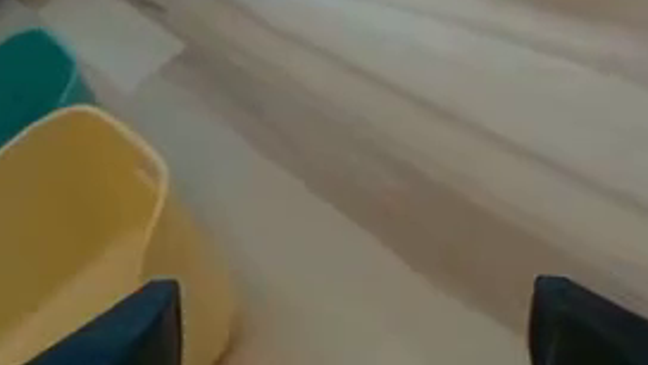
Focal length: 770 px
Prompt: how far the point at column 153, row 246 from the point at column 139, row 299
Report lengths in m. Leave out the unit.
Response: 0.103

Prompt: depth from camera for the point at column 82, row 351
Report lengths in m. Leave out the unit.
Response: 0.080

Prompt: in the picture how much farther away the point at column 506, row 335 is than the point at column 139, row 299
Report lengths in m. Leave out the unit.
Response: 0.107

Prompt: Find the distance between the point at column 217, row 342 and the camera. Report lengths in m. Leave out the unit.
Response: 0.228

Prompt: camera to the point at column 153, row 246 distance pls
Report lengths in m. Leave out the unit.
Response: 0.197

